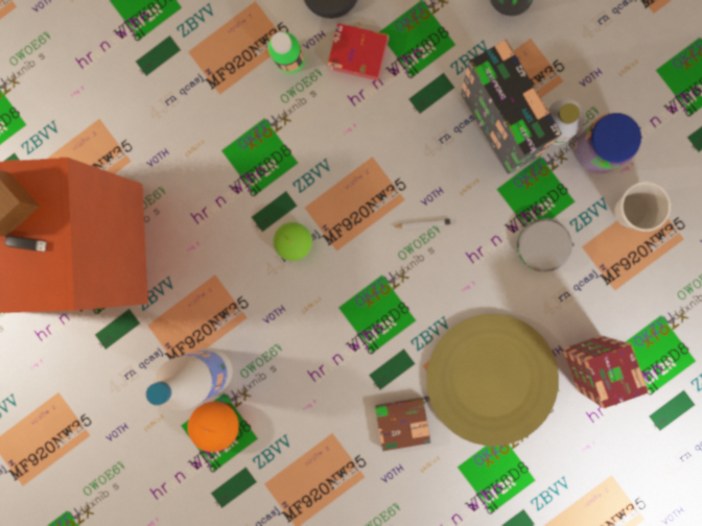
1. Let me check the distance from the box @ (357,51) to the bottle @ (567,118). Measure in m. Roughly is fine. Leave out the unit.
0.4
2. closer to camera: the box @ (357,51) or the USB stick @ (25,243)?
USB stick
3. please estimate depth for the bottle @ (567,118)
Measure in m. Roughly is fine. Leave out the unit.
1.3
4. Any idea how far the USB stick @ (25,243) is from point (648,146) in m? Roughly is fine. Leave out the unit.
1.0
